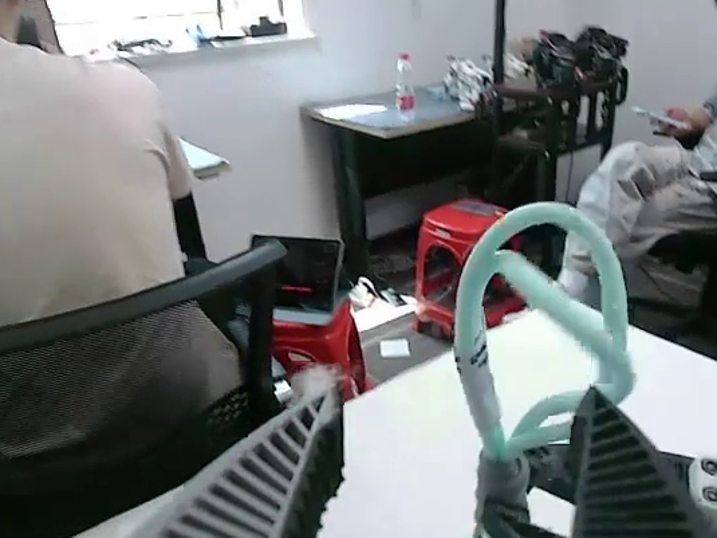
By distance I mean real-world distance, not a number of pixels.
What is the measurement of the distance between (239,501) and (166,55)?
260.4 cm

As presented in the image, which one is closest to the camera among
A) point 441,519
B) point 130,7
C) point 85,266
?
point 441,519

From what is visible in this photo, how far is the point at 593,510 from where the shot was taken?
9.2 centimetres

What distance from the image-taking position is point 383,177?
9.101ft

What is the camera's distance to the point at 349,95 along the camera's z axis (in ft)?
9.436

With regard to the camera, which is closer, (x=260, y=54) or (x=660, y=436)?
(x=660, y=436)

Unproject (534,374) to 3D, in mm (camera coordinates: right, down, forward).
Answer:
(226, 136, 768)

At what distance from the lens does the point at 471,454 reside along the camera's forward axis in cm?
61.1

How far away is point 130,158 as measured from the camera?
31.07 inches

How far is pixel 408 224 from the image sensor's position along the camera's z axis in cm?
302.6

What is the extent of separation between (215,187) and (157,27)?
65.2cm

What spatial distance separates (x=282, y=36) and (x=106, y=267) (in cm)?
215.2

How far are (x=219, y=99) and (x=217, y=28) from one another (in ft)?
0.935

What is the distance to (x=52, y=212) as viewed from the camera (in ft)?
2.328

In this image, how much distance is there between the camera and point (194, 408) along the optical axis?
815 mm

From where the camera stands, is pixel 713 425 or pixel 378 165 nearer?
pixel 713 425

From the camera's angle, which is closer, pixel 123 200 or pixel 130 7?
pixel 123 200

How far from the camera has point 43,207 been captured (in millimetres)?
703

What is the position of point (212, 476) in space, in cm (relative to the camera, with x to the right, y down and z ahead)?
(-2.4, 3.4, 10.0)

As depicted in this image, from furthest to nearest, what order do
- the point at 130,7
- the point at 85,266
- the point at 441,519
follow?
the point at 130,7 → the point at 85,266 → the point at 441,519

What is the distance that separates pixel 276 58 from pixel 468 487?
2420mm

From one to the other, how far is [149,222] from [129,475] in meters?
0.325

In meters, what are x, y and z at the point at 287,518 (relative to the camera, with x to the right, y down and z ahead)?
(-0.011, 0.039, 0.093)
